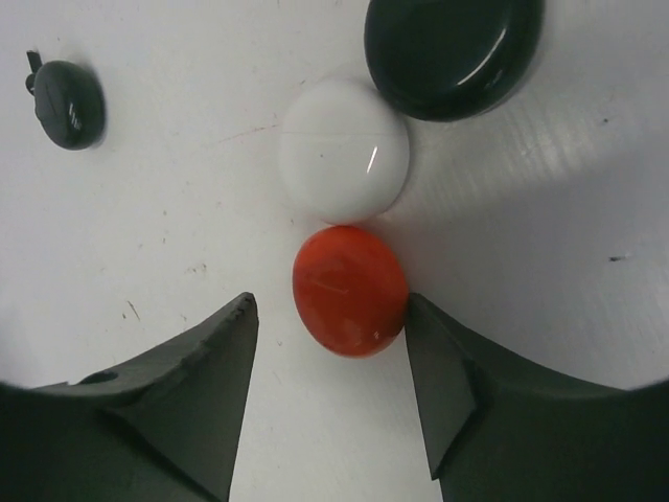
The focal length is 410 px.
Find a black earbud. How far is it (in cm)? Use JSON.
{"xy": [66, 91], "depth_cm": 22.1}
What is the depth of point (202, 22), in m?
0.178
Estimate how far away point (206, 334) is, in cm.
10.2
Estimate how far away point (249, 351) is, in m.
0.135
